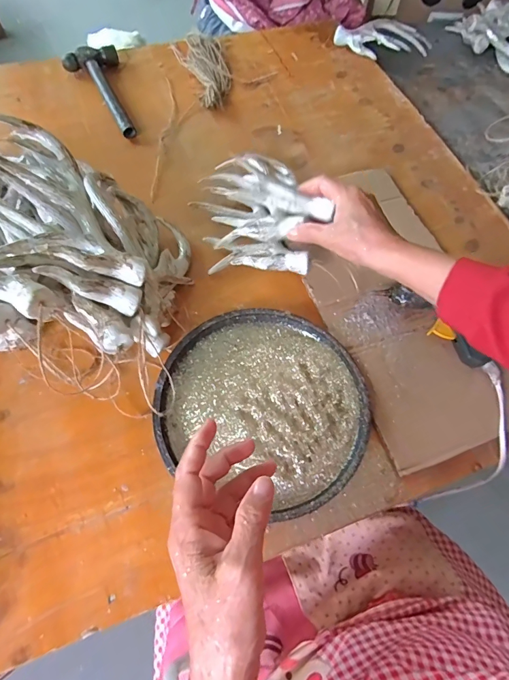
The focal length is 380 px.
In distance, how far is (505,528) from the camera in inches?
39.24

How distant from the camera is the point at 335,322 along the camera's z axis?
48.8cm

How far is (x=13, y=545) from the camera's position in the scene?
363mm

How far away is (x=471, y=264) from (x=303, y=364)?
0.201 meters

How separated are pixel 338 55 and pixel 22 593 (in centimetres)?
99.0

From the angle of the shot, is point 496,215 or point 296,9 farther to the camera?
point 296,9

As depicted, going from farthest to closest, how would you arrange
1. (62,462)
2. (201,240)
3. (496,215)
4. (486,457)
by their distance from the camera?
(496,215), (201,240), (486,457), (62,462)

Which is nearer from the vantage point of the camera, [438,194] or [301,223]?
[301,223]

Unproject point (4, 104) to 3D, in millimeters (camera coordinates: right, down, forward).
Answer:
(-440, -413, 675)

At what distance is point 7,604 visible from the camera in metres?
0.345

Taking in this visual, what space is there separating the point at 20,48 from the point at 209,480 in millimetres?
2519

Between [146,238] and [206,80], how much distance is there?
1.320ft

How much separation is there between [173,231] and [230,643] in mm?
460

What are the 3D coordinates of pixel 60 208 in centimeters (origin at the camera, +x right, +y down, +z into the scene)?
(-21.1, -14.3, 41.8)

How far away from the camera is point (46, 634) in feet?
1.100

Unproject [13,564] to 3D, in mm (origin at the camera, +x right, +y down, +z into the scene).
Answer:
(-224, 209, 357)

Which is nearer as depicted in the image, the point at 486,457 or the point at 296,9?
the point at 486,457

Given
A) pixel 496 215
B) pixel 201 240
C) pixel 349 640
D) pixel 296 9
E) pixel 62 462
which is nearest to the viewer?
pixel 349 640

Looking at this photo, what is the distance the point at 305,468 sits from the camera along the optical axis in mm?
405

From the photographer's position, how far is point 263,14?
0.887 m

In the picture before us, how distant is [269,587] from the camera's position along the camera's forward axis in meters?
0.432

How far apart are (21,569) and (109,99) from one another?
0.698 meters

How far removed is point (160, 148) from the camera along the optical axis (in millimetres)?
630
